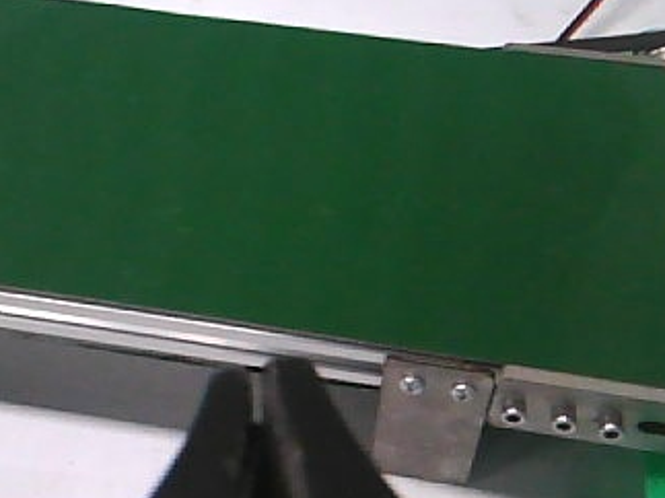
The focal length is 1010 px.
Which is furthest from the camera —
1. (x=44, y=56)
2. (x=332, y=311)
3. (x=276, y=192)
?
(x=44, y=56)

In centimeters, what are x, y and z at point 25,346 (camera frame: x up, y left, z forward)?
(-3.3, 10.3, 33.7)

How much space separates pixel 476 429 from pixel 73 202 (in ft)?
0.50

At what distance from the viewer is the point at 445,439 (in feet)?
1.12

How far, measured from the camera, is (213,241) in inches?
13.26

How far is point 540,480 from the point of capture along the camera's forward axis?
0.37 meters

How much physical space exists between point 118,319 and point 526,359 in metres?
0.13

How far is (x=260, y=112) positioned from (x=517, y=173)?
9.6cm

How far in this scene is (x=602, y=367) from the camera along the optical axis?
1.035ft

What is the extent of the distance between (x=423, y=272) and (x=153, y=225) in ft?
0.30

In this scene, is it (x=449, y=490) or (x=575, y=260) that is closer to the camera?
(x=575, y=260)

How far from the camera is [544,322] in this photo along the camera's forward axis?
12.79 inches

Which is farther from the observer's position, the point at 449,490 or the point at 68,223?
the point at 449,490

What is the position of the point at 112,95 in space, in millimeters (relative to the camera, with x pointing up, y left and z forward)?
(58, 83, 376)

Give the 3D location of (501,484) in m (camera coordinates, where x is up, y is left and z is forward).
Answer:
(-0.081, -0.058, 0.367)

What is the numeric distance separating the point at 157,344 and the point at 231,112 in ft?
0.32

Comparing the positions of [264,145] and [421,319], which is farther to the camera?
[264,145]

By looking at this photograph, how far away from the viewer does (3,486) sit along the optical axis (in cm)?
35.2

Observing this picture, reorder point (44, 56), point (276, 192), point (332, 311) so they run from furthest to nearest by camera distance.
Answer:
point (44, 56), point (276, 192), point (332, 311)

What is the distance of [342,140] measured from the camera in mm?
370

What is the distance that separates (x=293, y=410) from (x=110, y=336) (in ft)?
0.77

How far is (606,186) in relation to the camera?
1.193 feet

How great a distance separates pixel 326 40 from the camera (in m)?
0.40
